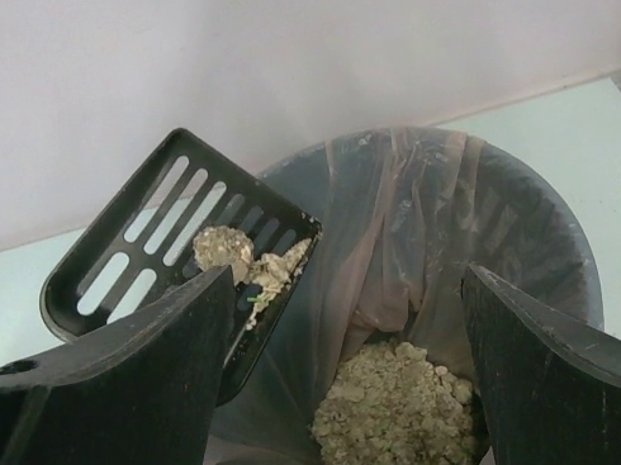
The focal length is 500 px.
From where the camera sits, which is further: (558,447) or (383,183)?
(383,183)

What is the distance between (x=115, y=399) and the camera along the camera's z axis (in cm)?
7.9

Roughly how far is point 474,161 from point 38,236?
2.723ft

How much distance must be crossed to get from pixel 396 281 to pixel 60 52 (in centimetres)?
53.0

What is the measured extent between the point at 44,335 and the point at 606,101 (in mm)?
840

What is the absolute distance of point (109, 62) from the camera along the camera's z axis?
0.64 meters

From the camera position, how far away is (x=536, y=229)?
0.26 meters

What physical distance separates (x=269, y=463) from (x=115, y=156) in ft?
1.90

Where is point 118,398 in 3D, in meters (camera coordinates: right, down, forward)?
(-0.030, 0.026, 0.080)

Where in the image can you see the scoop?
(148, 247)

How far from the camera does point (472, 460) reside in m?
0.40

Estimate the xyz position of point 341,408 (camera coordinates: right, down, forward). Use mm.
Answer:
(28, 156, 440)

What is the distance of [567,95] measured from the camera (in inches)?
25.53

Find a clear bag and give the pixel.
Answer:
(446, 205)

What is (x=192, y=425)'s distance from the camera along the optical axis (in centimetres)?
11.4

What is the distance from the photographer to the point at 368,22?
1.972ft

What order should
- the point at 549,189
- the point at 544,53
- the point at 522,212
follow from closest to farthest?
the point at 549,189, the point at 522,212, the point at 544,53

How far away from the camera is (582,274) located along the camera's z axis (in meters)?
0.22

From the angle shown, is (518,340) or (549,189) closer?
(518,340)
